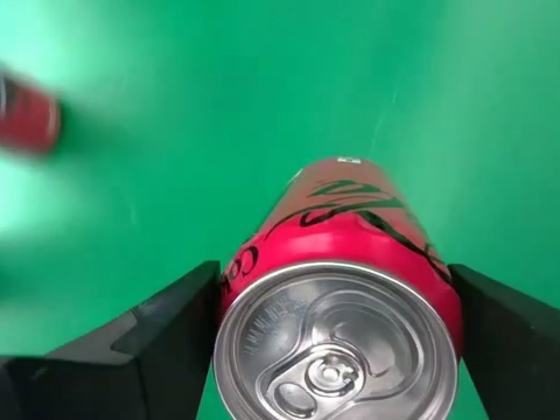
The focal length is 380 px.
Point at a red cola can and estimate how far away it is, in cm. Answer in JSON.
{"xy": [338, 340], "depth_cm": 7.7}
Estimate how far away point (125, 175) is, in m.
0.304
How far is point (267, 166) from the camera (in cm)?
29.2
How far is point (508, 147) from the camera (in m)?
0.273
